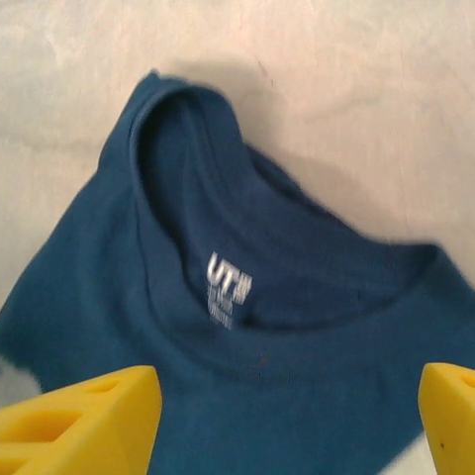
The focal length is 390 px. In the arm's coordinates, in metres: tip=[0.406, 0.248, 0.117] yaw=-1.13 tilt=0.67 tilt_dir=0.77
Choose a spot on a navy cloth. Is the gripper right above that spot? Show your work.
Navy cloth: at (290, 331)
Going straight down, the gripper lands at: (337, 347)
Error right in the image ≈ -0.022 m
Error up in the image ≈ 0.008 m
Image right, in the arm's axes = (cos(yaw), sin(yaw)) = (cos(-1.13), sin(-1.13)) = (0.427, -0.904)
Image up, in the arm's axes = (-sin(yaw), cos(yaw)) = (0.904, 0.427)
Move = error right × image right + error up × image up = -0.022 × (0.427, -0.904) + 0.008 × (0.904, 0.427) = (-0.002, 0.023) m
New position = tip + move = (0.406, 0.248) + (-0.002, 0.023) = (0.404, 0.271) m
Distance to move = √((-0.002)² + 0.023²) = 0.023 m
Lined up (within 0.02 m)? 0.023 ≥ 0.02, so no
